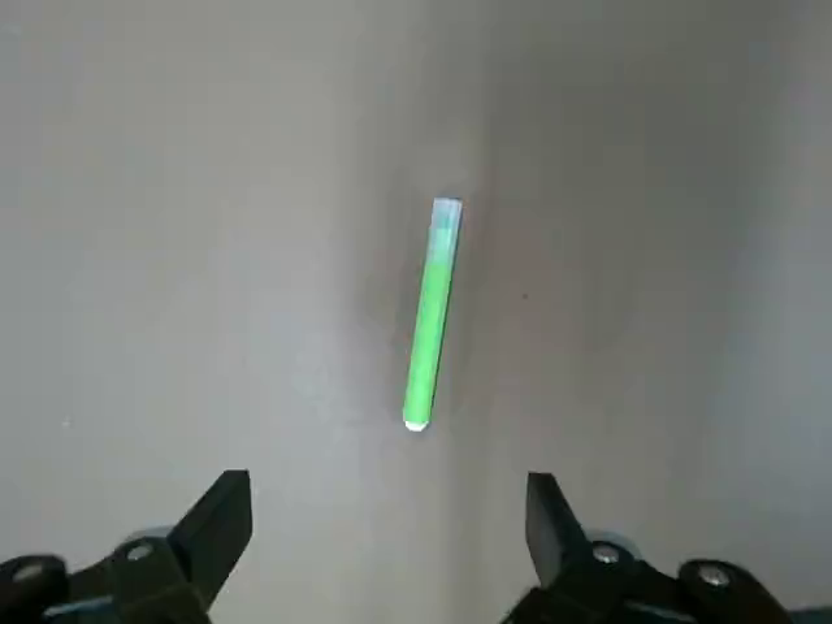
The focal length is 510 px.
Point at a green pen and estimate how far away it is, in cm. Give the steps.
Location: (430, 316)
Opposite edges: (413, 431), (449, 198)
Apparent span = sqrt((449 - 413)^2 + (431 - 198)^2) = 236 px
Actual span ≈ 13.3 cm
Distance = focal length * actual span / apparent span = 510 * 13.3 / 236 = 28.7 cm
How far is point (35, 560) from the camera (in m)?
0.10
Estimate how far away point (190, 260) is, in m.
0.28
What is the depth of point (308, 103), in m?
0.27
